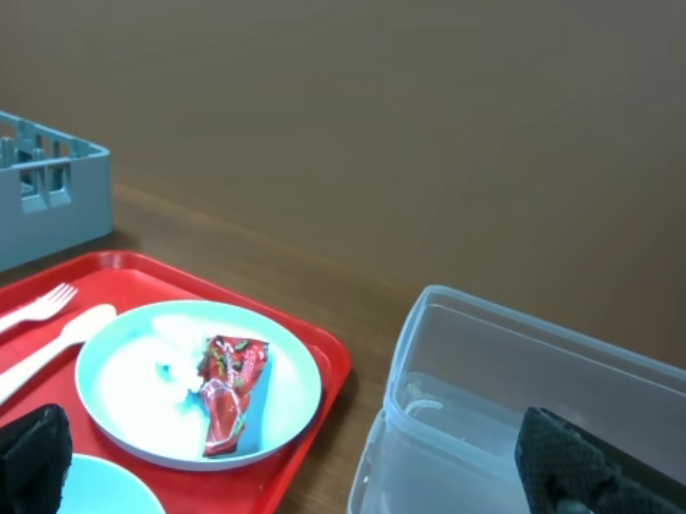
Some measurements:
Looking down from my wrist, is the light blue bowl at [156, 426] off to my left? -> Yep
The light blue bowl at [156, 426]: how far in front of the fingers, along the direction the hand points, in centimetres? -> 16.7 centimetres.
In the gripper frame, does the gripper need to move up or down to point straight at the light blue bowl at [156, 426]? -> The gripper should go down.
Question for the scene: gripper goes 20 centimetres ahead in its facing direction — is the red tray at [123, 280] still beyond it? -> Yep
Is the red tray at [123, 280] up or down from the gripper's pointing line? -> Go down.
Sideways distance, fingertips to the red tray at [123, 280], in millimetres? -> Maybe 179 millimetres left.
